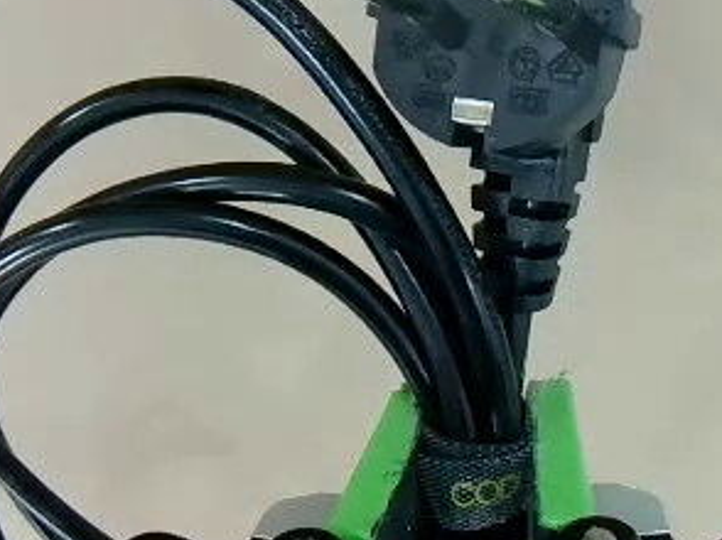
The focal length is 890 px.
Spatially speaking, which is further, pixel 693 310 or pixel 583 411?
pixel 583 411

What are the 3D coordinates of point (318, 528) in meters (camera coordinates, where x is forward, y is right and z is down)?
(0.112, -0.006, 0.033)

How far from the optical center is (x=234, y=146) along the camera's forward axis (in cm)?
33.4

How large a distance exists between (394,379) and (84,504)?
0.556ft

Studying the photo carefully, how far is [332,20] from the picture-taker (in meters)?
0.312

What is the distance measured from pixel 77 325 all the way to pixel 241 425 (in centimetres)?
8.3

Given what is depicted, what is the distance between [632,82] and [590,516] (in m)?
0.230

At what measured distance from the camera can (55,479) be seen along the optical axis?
406mm

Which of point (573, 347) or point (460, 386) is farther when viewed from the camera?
point (573, 347)

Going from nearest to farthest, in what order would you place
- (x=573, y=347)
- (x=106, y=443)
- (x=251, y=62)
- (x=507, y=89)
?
(x=507, y=89) < (x=251, y=62) < (x=573, y=347) < (x=106, y=443)

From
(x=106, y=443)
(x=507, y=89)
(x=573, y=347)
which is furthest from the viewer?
(x=106, y=443)

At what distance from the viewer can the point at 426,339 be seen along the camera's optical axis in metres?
0.136

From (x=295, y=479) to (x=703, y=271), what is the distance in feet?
0.639

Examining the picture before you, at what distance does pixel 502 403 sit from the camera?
0.446ft

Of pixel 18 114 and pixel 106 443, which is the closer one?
pixel 18 114

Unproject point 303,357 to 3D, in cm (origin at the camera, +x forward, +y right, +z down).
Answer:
(36.3, -2.4, 3.6)

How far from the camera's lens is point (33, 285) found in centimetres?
36.8

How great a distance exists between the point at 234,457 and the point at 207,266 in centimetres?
9.0

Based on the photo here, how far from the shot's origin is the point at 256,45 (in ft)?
1.044

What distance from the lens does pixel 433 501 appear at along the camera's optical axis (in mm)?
142

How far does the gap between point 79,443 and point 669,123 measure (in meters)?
0.290

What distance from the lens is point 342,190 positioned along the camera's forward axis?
13.5cm

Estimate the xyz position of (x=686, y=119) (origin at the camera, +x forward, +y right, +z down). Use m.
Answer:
(0.308, 0.118, -0.055)
